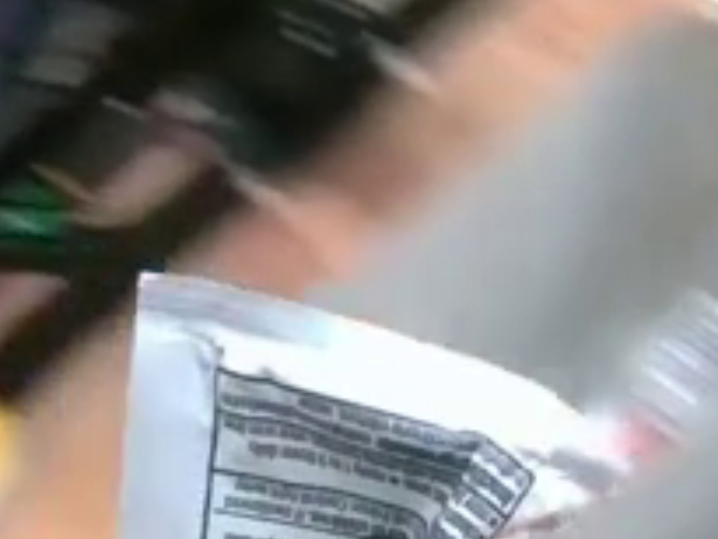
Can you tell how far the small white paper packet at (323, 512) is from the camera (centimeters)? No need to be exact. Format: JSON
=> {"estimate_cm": 11}
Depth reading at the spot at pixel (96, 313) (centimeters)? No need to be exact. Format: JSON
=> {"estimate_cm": 69}
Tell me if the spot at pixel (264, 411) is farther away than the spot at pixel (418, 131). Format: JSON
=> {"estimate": false}
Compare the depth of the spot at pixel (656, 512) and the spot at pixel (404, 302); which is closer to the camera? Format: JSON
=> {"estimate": "spot at pixel (656, 512)"}
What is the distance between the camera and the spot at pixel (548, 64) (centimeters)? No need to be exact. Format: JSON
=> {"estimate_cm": 57}
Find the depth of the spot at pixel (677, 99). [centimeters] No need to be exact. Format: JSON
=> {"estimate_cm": 38}
